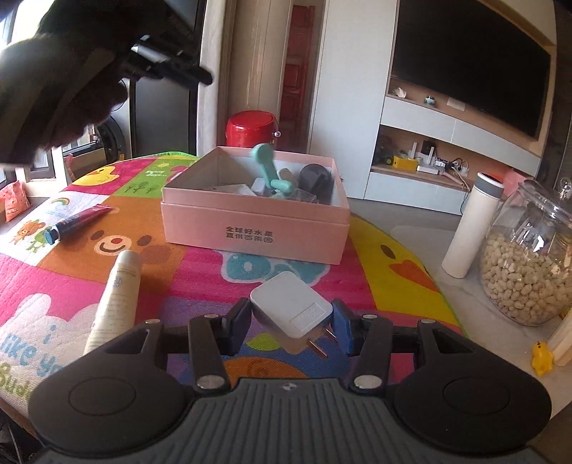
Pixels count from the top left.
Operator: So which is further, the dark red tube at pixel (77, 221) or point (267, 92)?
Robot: point (267, 92)
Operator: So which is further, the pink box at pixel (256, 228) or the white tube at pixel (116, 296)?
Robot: pink box
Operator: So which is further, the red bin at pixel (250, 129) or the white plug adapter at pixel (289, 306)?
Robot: red bin
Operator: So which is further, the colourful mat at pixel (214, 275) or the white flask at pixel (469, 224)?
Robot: white flask
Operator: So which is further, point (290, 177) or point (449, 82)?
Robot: point (449, 82)
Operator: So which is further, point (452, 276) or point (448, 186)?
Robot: point (448, 186)
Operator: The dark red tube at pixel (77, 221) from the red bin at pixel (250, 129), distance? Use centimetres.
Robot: 100.0
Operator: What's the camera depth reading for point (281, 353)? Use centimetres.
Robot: 19.0
